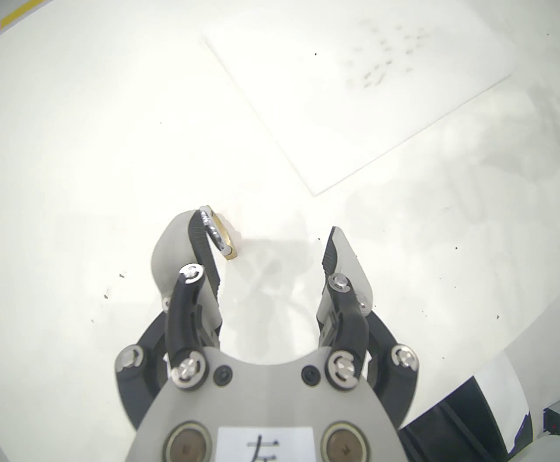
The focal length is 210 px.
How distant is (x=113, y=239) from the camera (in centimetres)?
18.3

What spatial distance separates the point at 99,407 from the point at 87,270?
0.13m

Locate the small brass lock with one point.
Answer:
[222,236]

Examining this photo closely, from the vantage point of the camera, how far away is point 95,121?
18.7 centimetres

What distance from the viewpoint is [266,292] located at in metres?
0.19

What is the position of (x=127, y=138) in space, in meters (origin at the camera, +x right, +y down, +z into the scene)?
(-0.135, -0.086, 0.187)

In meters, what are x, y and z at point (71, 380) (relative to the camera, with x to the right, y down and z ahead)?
(-0.187, 0.139, 0.175)

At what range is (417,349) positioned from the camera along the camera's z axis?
19.0 centimetres

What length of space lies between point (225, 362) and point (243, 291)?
12.5cm

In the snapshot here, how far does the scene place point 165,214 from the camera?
0.19m

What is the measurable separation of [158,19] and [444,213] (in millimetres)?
347

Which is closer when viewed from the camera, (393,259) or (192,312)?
(192,312)

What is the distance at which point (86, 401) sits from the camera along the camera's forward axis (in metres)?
0.17

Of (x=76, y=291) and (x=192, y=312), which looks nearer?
(x=192, y=312)

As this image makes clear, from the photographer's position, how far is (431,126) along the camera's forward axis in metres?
0.20

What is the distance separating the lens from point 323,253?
190 millimetres

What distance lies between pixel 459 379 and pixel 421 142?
239 mm
